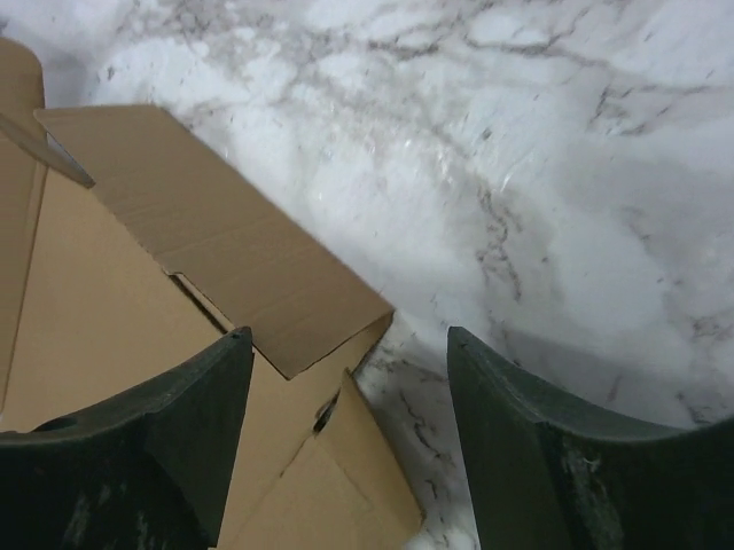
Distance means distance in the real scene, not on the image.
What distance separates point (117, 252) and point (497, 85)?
0.237 meters

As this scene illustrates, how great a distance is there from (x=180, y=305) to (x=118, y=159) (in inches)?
3.38

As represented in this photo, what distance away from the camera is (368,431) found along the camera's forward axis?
0.633 ft

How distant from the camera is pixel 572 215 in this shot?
147mm

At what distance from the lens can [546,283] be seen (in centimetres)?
15.4

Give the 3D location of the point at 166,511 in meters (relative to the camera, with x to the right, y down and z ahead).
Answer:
(-0.037, 0.043, 0.081)

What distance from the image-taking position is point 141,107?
0.231m

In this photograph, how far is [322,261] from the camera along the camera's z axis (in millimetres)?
191

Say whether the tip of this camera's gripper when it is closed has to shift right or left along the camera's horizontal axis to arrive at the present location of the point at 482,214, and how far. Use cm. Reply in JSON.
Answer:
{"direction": "right", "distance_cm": 4.6}

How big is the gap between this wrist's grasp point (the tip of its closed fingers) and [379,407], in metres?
0.057

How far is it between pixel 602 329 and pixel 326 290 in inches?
3.95

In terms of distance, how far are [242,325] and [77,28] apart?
0.250m

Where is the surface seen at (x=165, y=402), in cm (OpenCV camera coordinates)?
(-3.9, 2.4, 8.4)

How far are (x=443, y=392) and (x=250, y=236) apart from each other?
0.101 metres

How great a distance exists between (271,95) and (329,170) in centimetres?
4.8

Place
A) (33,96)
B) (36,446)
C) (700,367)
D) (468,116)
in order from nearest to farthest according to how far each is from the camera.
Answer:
(36,446)
(700,367)
(468,116)
(33,96)

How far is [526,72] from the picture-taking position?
15.0 cm

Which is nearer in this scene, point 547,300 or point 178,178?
point 547,300

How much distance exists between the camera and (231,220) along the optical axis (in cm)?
19.2

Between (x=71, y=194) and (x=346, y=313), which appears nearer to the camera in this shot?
(x=346, y=313)

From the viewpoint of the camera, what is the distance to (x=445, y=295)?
173mm

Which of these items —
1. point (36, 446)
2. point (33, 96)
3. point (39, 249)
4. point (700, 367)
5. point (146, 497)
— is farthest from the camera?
point (39, 249)

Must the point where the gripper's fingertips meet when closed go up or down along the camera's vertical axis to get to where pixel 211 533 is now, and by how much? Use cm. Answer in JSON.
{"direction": "down", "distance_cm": 3.9}

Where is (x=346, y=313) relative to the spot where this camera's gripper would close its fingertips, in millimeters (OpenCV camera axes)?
(-3, -6, 25)

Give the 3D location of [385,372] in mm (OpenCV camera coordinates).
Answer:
(6, 40, 189)

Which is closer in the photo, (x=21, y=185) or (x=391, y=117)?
(x=391, y=117)

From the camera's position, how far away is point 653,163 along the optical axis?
0.135m
